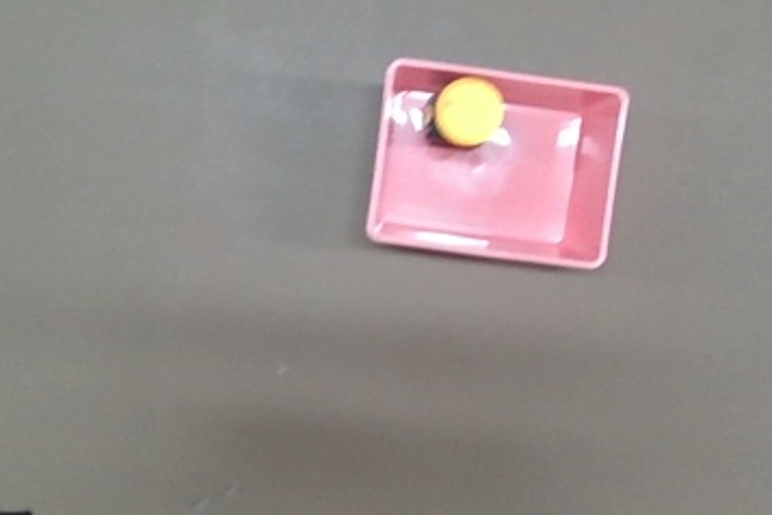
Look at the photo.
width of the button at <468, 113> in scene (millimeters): 40
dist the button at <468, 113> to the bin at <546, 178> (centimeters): 10.7
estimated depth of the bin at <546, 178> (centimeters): 56.8
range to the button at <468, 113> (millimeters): 490
